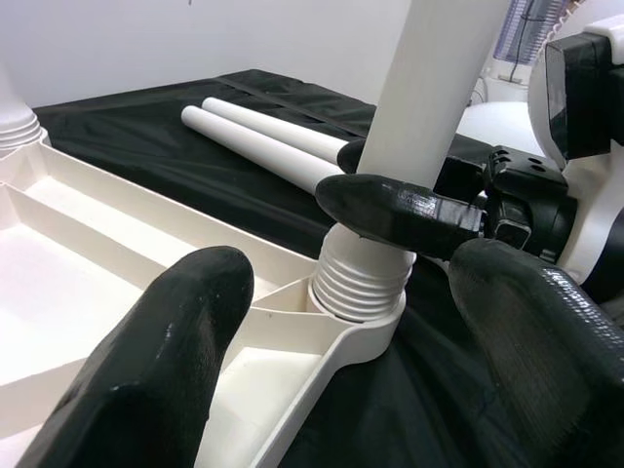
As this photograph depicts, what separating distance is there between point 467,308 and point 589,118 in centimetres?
9.5

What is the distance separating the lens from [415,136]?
14.9 cm

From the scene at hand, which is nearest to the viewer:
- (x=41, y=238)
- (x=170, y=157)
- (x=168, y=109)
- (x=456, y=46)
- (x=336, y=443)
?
(x=456, y=46)

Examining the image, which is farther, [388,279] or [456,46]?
[388,279]

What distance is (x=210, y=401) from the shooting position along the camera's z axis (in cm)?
7.5

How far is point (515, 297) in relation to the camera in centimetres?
7.2

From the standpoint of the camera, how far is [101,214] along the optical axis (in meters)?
0.290

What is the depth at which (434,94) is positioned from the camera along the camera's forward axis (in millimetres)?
143

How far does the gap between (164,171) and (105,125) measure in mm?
121

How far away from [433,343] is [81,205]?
0.267m

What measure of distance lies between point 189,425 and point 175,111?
0.471 metres

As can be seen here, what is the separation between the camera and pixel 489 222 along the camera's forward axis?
16.2cm

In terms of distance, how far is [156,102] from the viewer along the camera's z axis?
0.488m

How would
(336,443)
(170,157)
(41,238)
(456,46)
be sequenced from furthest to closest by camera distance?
(170,157)
(41,238)
(336,443)
(456,46)

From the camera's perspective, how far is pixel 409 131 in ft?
0.489

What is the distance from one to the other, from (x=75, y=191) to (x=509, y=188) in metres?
0.304

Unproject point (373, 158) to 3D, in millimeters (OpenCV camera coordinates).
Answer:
(23, -29, 157)

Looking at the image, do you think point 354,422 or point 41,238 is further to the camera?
point 41,238

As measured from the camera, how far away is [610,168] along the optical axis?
14.4 centimetres

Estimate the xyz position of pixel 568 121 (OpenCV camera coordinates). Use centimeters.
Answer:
(9.1, -4.0, 14.1)

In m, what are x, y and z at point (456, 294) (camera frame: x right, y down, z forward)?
(0.035, 0.016, 0.098)

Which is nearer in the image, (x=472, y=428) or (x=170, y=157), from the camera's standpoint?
(x=472, y=428)

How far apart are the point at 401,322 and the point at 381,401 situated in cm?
5.7
